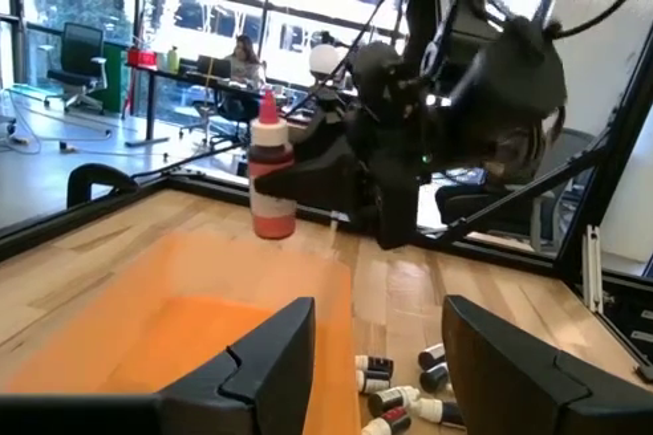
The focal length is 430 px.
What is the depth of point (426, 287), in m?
0.607
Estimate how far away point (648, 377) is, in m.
0.490
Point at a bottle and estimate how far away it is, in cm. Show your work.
Pixel: (270, 151)
Edges: (267, 90), (274, 239)
Size in the image = √((274 - 267)² + (239 - 90)²) = 149 px
Actual size ≈ 11.6 cm
Depth = focal length · actual size / size in the image = 430 · 11.6 / 149 = 33.5 cm
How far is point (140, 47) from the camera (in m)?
3.748
